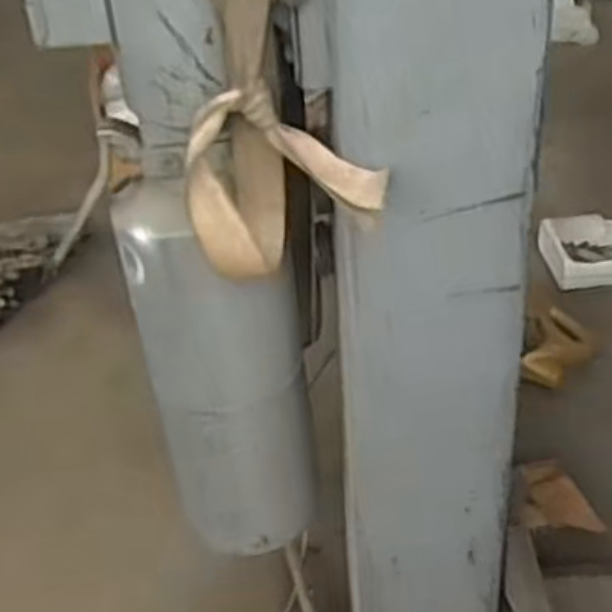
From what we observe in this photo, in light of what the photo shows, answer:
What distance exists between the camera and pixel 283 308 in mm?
1043

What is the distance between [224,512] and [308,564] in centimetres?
37.8

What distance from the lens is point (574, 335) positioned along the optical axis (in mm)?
2074

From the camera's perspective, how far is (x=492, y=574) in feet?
4.047

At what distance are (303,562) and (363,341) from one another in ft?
2.032

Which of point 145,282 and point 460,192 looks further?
point 145,282

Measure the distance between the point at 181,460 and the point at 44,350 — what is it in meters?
1.246

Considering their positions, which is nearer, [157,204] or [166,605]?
[157,204]

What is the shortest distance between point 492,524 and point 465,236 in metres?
0.420

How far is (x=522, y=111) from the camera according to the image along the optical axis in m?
0.837

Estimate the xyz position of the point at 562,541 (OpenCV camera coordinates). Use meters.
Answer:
(0.485, 0.444, 1.860)

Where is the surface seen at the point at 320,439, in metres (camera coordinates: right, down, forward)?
(0.019, 0.170, 1.276)

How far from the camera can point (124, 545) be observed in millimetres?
1746

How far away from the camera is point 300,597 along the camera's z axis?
1.534 metres

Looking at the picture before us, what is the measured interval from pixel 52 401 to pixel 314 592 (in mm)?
1043

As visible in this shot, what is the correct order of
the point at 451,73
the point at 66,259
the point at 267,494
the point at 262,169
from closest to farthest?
the point at 451,73, the point at 262,169, the point at 267,494, the point at 66,259

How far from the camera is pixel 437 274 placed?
0.943 meters

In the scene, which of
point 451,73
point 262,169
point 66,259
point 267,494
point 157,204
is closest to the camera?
point 451,73

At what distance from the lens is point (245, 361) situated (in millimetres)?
1054

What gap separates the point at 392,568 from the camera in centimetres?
119.6

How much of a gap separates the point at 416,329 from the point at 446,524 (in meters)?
0.297

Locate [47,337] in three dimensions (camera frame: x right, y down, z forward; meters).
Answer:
(-0.593, 0.070, 2.343)

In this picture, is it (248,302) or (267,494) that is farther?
(267,494)
